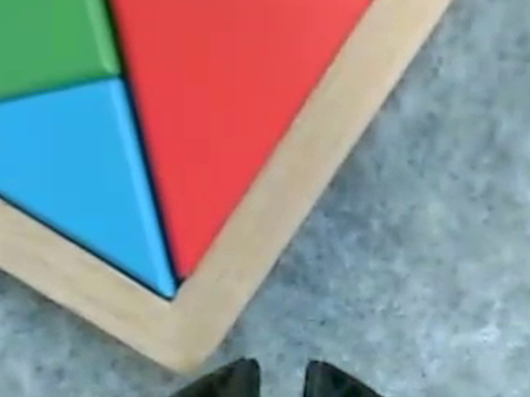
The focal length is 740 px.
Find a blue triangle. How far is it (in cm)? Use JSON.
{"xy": [61, 153], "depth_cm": 11.0}
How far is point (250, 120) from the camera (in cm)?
11.1
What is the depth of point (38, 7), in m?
0.105
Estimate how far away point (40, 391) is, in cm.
12.7
